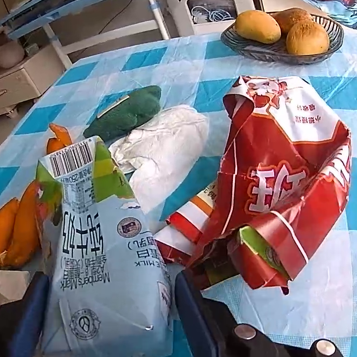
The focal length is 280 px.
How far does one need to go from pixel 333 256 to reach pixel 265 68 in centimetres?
20.6

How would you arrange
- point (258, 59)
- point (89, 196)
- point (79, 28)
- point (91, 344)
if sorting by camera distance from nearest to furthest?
point (91, 344) < point (89, 196) < point (258, 59) < point (79, 28)

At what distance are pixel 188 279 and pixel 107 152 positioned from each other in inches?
3.24

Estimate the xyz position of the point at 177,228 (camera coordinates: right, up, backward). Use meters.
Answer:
(-0.001, -0.025, -0.142)

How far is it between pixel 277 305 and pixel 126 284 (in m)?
0.07

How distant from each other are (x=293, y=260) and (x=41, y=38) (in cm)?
176.1

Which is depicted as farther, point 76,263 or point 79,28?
point 79,28

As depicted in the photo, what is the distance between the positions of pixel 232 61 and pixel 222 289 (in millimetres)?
249

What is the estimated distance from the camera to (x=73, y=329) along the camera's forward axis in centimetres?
8.4

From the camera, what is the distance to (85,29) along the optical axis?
55.55 inches

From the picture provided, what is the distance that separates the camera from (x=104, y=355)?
8.6 cm

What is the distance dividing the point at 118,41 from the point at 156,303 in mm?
1643

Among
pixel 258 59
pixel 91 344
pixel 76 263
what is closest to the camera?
pixel 91 344

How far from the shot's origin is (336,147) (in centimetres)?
12.4

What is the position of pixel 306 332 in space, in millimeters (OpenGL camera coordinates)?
(60, -63, -102)

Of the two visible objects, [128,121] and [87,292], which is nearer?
[87,292]

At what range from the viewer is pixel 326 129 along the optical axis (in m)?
0.13

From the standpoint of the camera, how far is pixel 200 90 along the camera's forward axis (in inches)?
10.41

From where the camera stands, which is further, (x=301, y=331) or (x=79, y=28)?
(x=79, y=28)

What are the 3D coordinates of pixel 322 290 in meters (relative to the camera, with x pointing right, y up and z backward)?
(0.071, -0.049, -0.114)

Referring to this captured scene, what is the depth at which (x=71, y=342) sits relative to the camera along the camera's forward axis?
8.2 centimetres

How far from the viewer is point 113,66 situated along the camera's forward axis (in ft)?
1.19

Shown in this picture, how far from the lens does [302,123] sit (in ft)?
0.43
